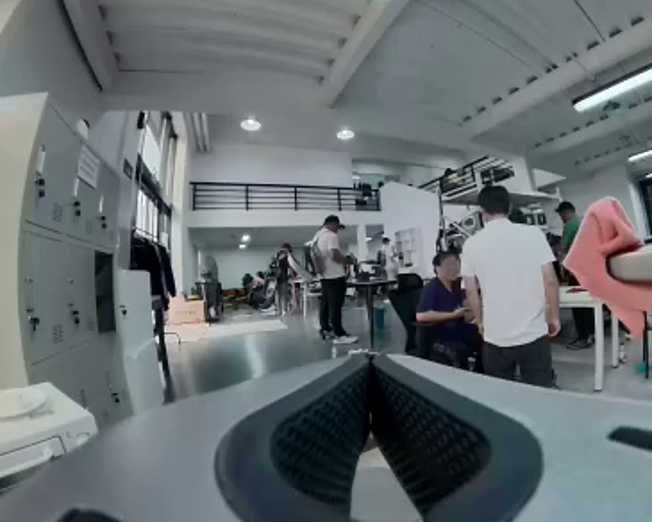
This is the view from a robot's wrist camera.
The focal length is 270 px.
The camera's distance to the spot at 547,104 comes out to 2.24 m.
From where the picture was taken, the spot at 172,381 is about 2.27 m away.
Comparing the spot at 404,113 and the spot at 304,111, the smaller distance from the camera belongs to the spot at 304,111.
